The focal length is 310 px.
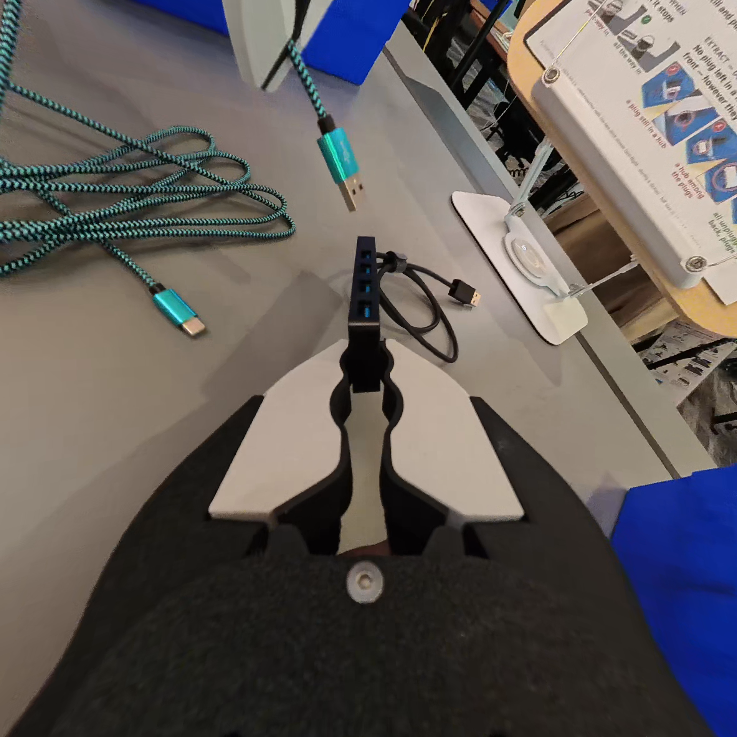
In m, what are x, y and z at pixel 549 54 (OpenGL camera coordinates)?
(0.157, 0.273, -0.269)

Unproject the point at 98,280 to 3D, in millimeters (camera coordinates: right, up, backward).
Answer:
(-123, 40, -141)

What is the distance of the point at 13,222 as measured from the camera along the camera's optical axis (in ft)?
0.396

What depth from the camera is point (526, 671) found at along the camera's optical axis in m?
0.041

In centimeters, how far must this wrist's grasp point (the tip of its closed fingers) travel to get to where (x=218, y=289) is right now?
9.2

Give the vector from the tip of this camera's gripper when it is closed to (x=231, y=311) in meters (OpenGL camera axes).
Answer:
(-0.074, 0.021, -0.025)

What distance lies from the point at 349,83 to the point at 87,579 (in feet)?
1.625

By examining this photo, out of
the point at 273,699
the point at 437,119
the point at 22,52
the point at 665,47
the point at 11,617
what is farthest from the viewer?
the point at 437,119

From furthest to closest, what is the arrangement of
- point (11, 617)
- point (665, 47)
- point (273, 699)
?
1. point (665, 47)
2. point (11, 617)
3. point (273, 699)

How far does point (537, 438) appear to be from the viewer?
264mm

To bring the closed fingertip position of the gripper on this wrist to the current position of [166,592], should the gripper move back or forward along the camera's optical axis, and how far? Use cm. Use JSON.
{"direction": "back", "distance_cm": 9.3}

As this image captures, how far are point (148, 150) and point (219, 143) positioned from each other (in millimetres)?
59

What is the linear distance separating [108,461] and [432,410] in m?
0.122

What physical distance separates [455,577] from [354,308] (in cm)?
8.3

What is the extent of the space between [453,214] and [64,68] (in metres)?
0.334

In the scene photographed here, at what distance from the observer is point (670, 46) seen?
24.0 cm

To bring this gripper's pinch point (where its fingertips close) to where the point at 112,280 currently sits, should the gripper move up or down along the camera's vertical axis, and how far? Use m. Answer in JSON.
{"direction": "up", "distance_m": 0.031}

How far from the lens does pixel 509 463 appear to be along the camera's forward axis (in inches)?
2.91

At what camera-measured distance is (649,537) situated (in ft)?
0.760

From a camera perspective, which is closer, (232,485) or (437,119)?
(232,485)

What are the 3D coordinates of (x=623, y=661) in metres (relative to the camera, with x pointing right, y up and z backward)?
(0.037, -0.042, -0.044)

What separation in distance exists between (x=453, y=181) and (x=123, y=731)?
1.613ft

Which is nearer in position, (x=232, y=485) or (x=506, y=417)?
(x=232, y=485)

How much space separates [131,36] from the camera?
217mm

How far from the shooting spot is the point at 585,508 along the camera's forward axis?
6.4 cm

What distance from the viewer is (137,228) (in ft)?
0.502

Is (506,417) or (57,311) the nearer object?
(57,311)
